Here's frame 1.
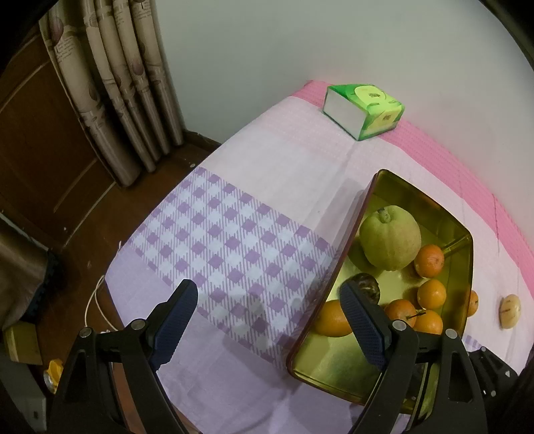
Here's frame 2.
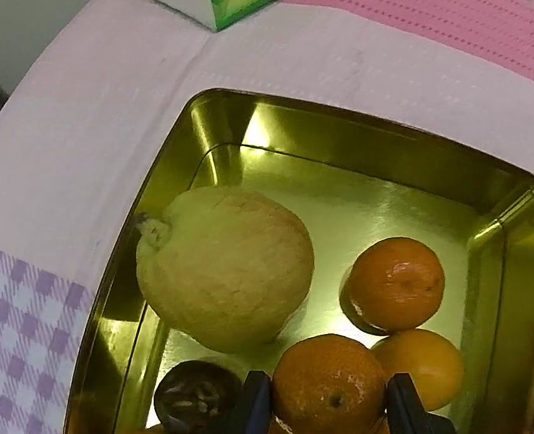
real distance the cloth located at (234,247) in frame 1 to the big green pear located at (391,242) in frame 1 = 15.8 centimetres
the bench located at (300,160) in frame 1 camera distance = 27.8 centimetres
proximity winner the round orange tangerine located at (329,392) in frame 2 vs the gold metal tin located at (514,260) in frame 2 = the round orange tangerine
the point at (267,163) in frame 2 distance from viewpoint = 21.5 centimetres
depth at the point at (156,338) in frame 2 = 18.0 centimetres
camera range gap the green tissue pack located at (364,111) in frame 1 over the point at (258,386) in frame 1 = 10.8 centimetres
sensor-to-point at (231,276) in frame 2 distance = 12.4 centimetres
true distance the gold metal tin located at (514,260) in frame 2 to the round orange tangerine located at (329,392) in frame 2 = 13.5 centimetres
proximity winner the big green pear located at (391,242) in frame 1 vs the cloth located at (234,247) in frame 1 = the big green pear
